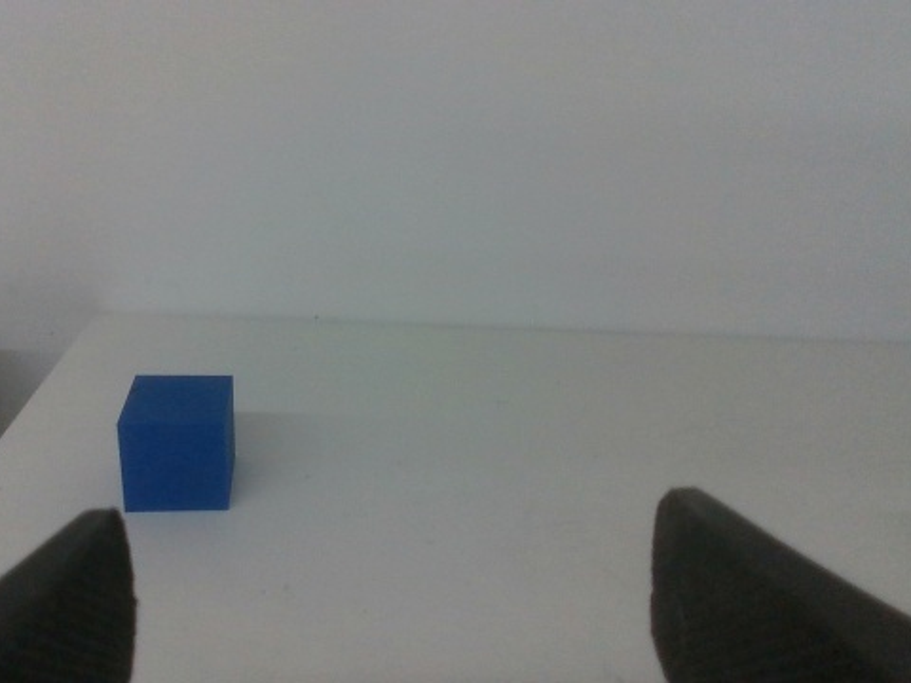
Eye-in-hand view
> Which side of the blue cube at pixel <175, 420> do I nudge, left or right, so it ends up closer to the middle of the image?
Left
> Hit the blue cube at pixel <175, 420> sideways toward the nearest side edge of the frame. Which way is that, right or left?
Left
